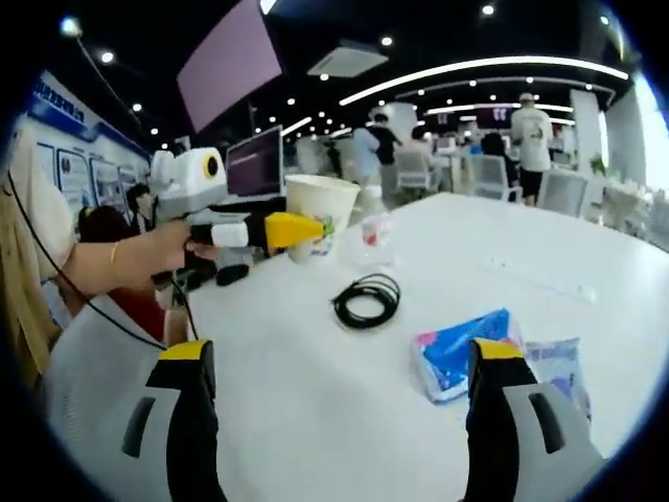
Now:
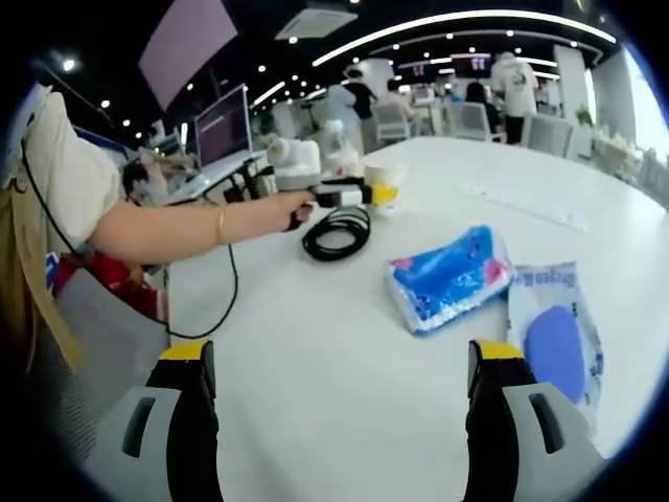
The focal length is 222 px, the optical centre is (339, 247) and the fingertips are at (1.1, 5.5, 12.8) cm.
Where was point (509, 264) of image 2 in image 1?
[521, 342]
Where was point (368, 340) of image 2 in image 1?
[394, 407]
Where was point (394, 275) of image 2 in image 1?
[422, 353]
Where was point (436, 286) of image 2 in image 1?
[456, 362]
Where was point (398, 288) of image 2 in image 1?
[424, 363]
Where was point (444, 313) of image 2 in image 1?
[462, 384]
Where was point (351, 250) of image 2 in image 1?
[380, 320]
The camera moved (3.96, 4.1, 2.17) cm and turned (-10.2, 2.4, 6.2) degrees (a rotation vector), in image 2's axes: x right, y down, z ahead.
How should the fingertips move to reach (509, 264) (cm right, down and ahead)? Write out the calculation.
In image 1: (521, 342)
Lens distortion: too large to triangulate
Depth ≈ 19.1 cm
Right of the camera ≈ 18.7 cm
Down from the camera ≈ 1.9 cm
Offset = (right, down, depth) - fingertips = (18.7, 1.9, 19.1) - (1.1, 5.5, 12.8) = (17.6, -3.6, 6.3) cm
Between the fingers? no
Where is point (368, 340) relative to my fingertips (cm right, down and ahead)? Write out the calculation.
In image 1: (394, 407)
Lens distortion: too large to triangulate
Depth ≈ 19.8 cm
Right of the camera ≈ 2.8 cm
Down from the camera ≈ 8.9 cm
Offset = (right, down, depth) - fingertips = (2.8, 8.9, 19.8) - (1.1, 5.5, 12.8) = (1.7, 3.4, 7.0) cm
Between the fingers? no
